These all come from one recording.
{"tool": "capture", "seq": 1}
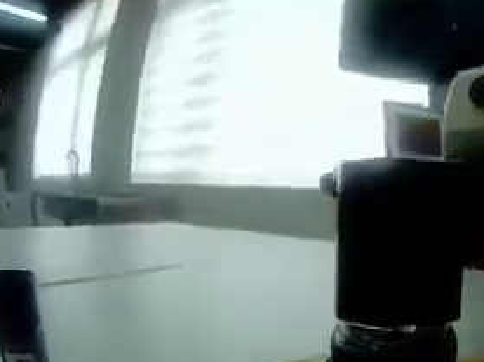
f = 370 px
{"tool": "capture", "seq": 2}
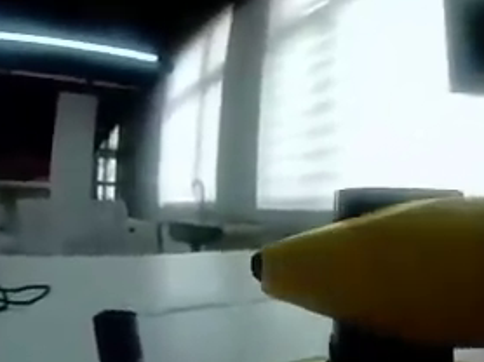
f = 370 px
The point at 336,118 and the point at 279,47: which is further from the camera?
The point at 279,47 sits farther back.
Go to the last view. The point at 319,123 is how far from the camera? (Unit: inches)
Roughly 78.3 inches from the viewpoint.
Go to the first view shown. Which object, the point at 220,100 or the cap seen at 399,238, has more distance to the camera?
The more distant is the point at 220,100.
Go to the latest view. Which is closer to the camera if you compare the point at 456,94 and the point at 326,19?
The point at 456,94, by the look of it.
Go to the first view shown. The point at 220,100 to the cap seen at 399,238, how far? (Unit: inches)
Approximately 72.6 inches.
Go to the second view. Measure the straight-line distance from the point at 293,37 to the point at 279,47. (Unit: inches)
Around 6.1 inches, point to point.
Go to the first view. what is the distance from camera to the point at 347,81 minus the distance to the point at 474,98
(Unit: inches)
It's 47.3 inches farther away.
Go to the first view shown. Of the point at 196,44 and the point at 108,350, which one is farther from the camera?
the point at 196,44
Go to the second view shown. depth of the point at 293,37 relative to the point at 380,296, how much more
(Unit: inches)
Close to 87.5 inches.
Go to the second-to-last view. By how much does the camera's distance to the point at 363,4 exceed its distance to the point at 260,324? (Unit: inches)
My estimate is 20.3 inches.
